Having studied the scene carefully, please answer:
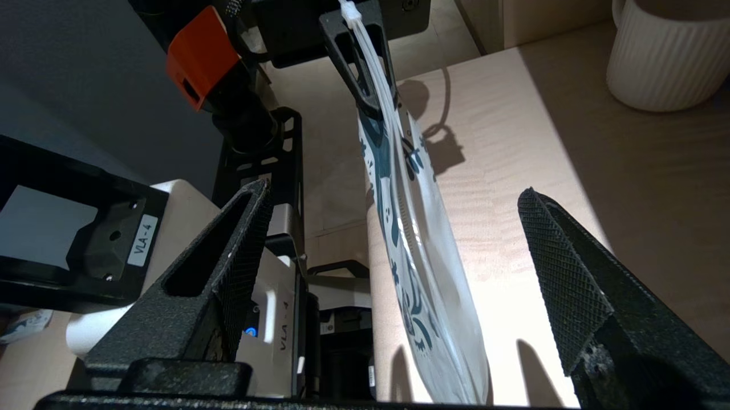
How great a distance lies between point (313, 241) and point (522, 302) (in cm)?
114.3

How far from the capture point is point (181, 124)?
1040 mm

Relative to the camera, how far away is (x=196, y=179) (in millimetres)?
1156

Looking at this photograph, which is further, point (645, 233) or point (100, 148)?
point (100, 148)

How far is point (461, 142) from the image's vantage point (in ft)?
1.317

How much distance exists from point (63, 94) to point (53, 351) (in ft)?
4.376

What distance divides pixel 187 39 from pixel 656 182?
0.520 m

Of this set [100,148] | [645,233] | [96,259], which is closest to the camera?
[96,259]

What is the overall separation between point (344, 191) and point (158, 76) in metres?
0.746

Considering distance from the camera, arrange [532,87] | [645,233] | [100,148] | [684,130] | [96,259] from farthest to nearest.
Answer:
1. [100,148]
2. [532,87]
3. [684,130]
4. [645,233]
5. [96,259]

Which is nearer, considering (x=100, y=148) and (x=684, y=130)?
(x=684, y=130)

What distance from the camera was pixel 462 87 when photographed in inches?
17.57

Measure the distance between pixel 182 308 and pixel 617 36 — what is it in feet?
1.377

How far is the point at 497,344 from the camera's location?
28.4 cm

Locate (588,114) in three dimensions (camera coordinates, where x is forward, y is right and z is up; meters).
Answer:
(0.368, 0.224, 0.092)

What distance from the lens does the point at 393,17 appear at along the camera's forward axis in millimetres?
237

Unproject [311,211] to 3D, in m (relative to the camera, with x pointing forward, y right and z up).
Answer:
(1.473, -0.222, -0.026)

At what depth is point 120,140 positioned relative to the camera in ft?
3.116

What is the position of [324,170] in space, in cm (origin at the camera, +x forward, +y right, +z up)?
(156.9, -18.0, 14.7)

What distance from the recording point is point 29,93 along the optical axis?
2.549 feet

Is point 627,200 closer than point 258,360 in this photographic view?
Yes

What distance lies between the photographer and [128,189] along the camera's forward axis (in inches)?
10.82

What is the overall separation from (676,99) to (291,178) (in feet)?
1.600
